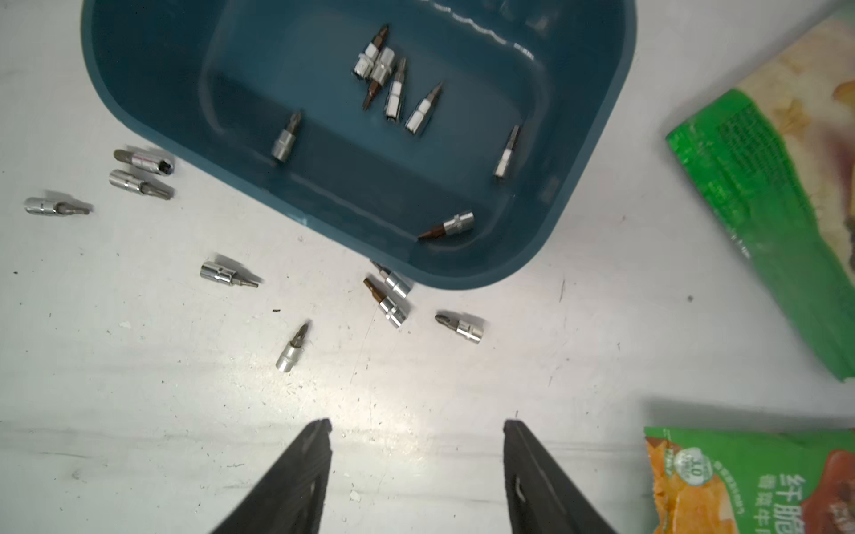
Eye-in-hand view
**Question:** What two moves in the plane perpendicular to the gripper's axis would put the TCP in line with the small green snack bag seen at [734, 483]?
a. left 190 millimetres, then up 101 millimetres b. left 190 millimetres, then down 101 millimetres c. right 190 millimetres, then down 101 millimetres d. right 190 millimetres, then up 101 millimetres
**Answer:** c

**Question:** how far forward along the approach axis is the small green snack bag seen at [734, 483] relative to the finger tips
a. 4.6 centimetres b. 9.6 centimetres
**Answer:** a

